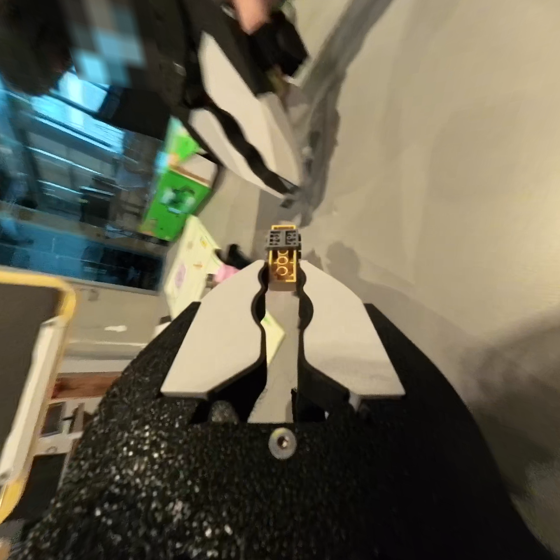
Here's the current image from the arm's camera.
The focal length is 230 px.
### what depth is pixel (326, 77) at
8.2 in

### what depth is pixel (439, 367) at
3.9 in

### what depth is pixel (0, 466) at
11.7 in

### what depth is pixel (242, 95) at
5.5 in

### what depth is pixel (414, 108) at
5.2 in

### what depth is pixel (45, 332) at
13.6 in

